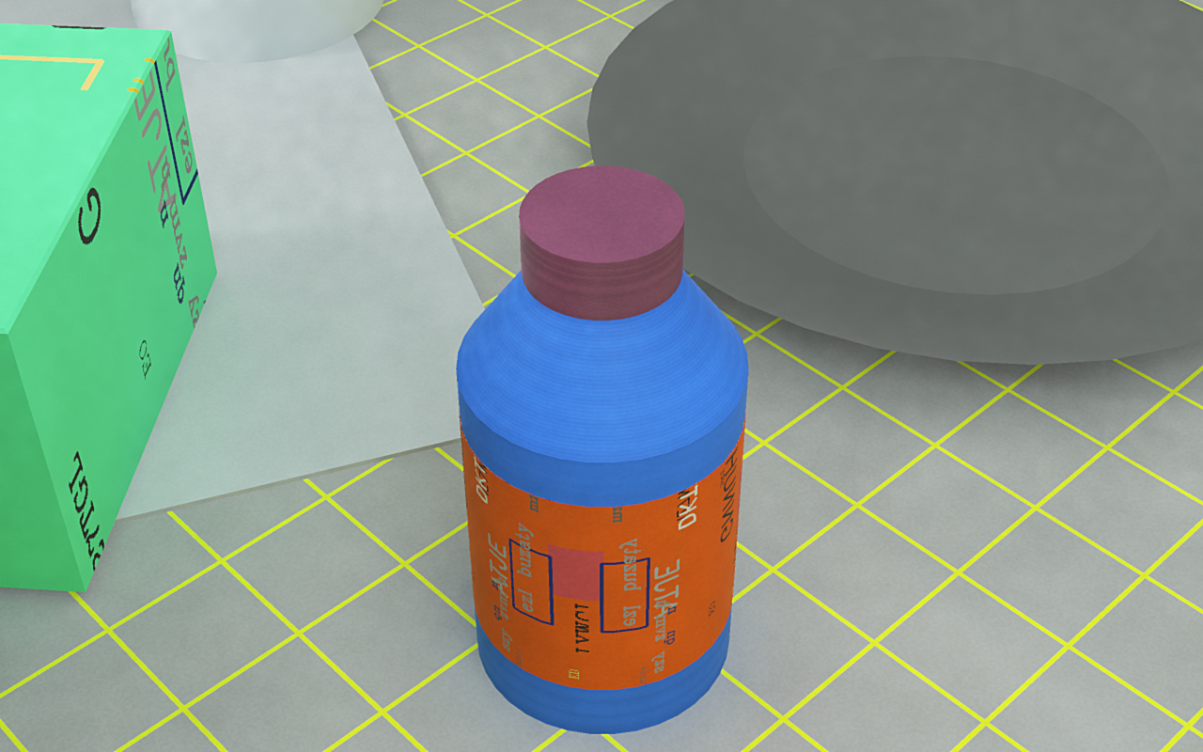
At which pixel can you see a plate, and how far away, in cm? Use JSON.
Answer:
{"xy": [929, 166], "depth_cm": 51.6}

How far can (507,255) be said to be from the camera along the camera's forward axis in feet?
1.608

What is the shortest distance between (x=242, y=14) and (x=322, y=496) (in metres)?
0.209

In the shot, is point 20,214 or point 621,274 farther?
point 20,214

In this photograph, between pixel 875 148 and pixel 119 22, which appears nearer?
pixel 875 148

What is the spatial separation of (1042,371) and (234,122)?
0.860 ft

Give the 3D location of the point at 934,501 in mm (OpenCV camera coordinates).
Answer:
(81, 31, 415)

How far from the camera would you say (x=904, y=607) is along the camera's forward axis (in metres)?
0.389

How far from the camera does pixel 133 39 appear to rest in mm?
425

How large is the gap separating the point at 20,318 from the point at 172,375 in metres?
0.101

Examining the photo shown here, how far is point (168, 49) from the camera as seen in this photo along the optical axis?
0.429 metres

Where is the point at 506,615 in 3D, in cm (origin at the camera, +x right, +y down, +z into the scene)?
(-2.0, 4.9, 34.9)

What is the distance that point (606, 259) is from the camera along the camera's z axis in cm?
29.7

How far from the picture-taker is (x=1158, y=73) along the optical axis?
1.784 ft

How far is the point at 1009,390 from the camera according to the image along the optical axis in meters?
0.445

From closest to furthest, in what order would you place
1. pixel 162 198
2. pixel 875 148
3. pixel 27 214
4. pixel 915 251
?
pixel 27 214 < pixel 162 198 < pixel 915 251 < pixel 875 148

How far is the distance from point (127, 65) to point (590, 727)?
19.6cm

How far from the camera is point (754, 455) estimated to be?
0.427m
